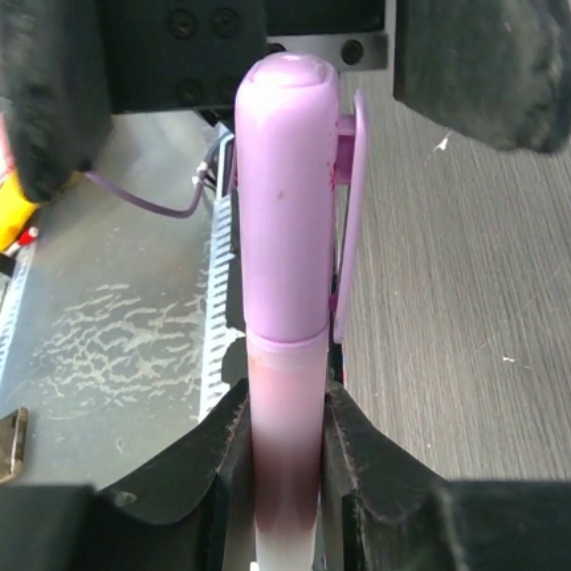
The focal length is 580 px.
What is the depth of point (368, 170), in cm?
48.6
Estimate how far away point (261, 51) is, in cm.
14.0
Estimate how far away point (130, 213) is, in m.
0.677
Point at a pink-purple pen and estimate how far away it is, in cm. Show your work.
Pixel: (286, 398)
Edge pixels: (245, 321), (330, 321)
Size in the image = 330 - 245 = 85 px
Physical size ~ 1.5 cm
Distance from the camera = focal length * physical size / size in the image = 580 * 1.5 / 85 = 10.2 cm
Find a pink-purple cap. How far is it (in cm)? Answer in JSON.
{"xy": [284, 199], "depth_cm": 8.1}
